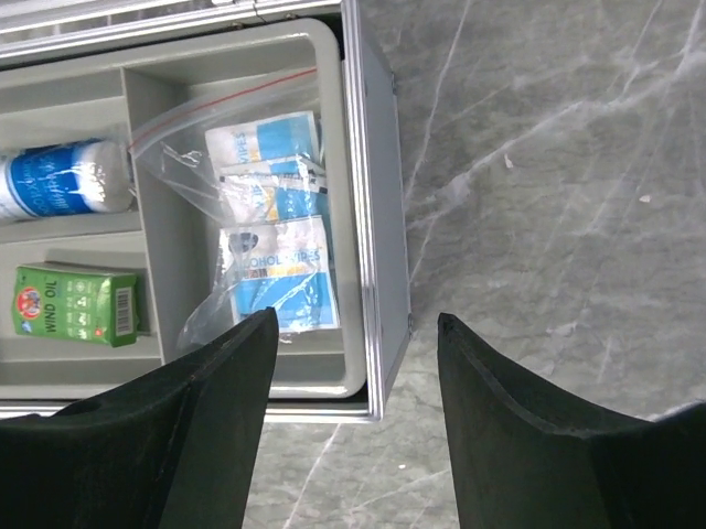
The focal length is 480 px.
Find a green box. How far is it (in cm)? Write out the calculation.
Location: (73, 300)
Edges: (14, 296), (136, 311)
Size in pixels = sqrt((136 - 14)^2 + (311 - 296)^2) = 123 px
Real size: about 6.0 cm
Distance = focal length * real size / size in pixels = 480 * 6.0 / 123 = 23.4 cm
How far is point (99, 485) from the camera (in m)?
0.055
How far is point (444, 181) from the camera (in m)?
0.282
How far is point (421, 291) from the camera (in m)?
0.293
